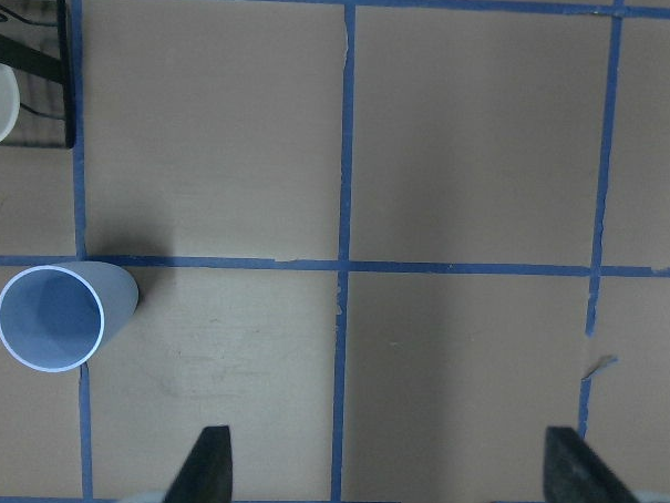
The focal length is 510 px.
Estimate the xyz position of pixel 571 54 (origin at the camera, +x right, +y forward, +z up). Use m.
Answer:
(0.216, 0.465, 0.179)

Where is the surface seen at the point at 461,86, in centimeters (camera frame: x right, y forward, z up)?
(11.5, 46.7, 15.0)

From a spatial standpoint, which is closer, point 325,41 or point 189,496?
point 189,496

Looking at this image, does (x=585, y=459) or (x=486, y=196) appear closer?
(x=585, y=459)

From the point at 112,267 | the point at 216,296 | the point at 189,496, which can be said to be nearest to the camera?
the point at 189,496

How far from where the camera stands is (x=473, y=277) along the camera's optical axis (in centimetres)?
48.6

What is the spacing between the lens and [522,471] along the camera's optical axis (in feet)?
1.666

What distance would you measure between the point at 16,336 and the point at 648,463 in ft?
1.938

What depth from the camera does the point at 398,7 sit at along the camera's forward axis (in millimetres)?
459

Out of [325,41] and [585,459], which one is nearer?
[585,459]

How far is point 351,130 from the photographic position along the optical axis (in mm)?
470

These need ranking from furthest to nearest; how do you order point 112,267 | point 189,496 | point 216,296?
point 216,296 > point 112,267 > point 189,496

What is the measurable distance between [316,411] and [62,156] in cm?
33.4

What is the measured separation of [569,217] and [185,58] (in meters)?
0.382

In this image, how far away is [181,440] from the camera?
0.499 m

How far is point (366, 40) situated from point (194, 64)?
155mm

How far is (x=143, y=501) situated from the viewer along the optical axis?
1.645 ft

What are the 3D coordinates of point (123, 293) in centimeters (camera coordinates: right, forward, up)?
(-17.8, 43.6, -3.5)

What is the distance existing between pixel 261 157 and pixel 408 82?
150mm

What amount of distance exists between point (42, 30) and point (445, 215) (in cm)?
39.2

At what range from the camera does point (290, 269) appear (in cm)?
48.3

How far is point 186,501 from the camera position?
110mm

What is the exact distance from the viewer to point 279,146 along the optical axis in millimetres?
471
